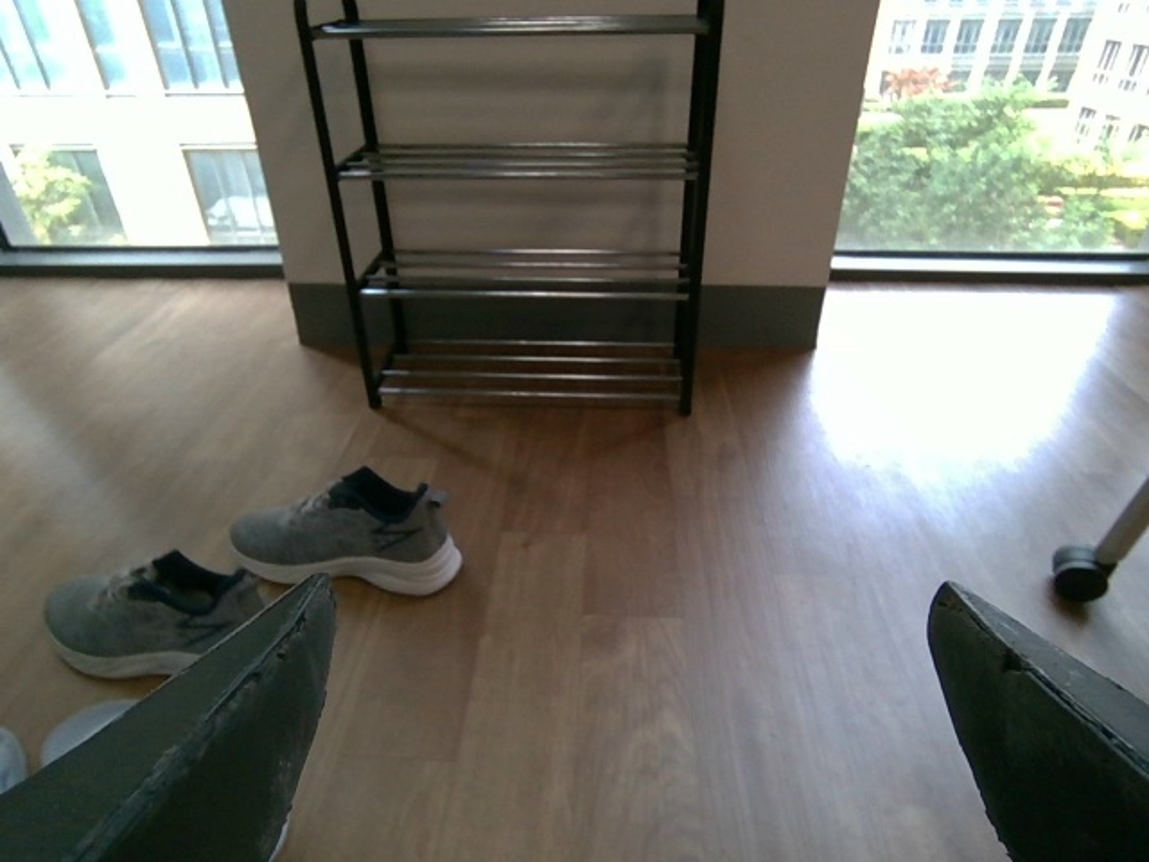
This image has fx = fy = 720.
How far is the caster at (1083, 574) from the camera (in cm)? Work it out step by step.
Actual size ≈ 6.2 cm
Opposite edges: (1083, 546), (1083, 602)
Apparent size = 602 − 546 = 56 px
Depth = focal length × actual size / apparent size = 720 × 6.2 / 56 = 79.7 cm
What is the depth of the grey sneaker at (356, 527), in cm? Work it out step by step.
Actual size ≈ 23.0 cm
Opposite edges: (241, 517), (452, 537)
Apparent size = √((452 − 241)² + (537 − 517)²) = 212 px
Depth = focal length × actual size / apparent size = 720 × 23.0 / 212 = 78.1 cm
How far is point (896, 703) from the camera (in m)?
0.667
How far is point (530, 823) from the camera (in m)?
0.579
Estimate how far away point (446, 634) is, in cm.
74.0
